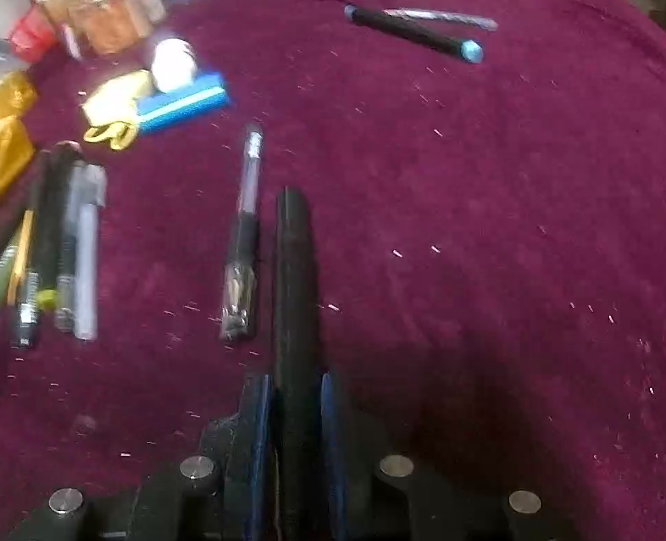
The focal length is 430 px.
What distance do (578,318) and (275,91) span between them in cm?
23.5

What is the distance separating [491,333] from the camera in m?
0.142

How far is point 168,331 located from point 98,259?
2.81 inches

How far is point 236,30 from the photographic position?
14.97 inches

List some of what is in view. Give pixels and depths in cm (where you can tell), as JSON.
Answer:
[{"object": "purple tablecloth", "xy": [529, 238], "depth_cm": 16.5}, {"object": "clear gel pen", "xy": [241, 238]}, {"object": "black marker", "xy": [292, 279], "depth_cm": 15.6}]

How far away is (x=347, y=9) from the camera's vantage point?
33.8 centimetres

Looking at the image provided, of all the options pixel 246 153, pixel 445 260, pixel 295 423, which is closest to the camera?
pixel 295 423

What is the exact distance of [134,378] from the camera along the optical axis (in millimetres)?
152

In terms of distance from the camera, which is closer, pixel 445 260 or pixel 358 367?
pixel 358 367

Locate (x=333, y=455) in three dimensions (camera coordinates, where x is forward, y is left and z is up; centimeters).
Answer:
(8.4, -0.1, -3.9)

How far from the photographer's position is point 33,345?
168 millimetres

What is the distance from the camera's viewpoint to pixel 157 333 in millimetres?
164

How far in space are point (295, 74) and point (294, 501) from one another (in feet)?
0.914

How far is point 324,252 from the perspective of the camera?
17.8cm

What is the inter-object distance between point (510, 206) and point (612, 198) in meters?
0.056

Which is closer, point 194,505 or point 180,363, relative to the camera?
point 194,505

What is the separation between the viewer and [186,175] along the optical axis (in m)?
0.230

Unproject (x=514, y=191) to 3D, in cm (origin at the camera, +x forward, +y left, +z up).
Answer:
(18.3, -8.5, 3.6)
